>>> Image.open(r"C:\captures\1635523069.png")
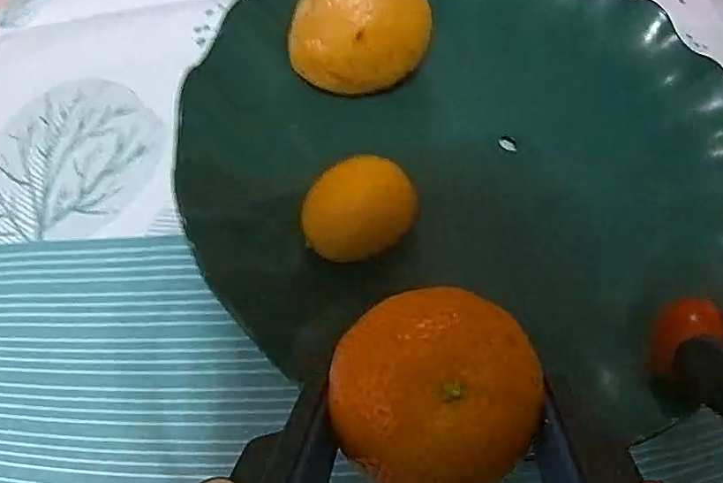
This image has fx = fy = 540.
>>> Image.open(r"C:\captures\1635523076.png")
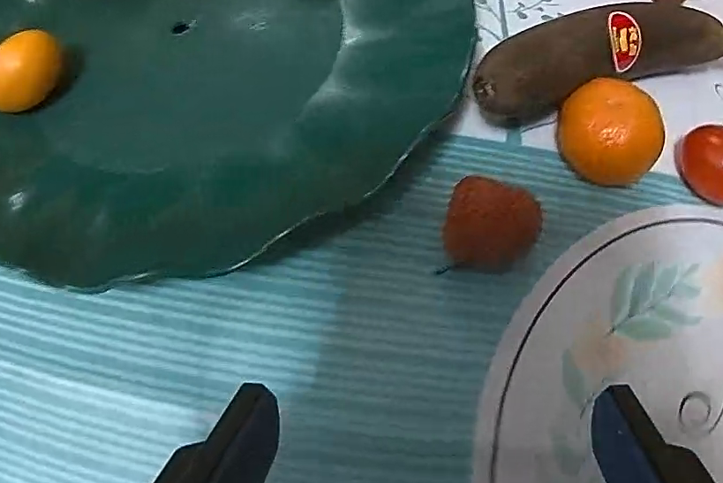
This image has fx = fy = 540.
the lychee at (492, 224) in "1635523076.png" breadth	29 millimeters
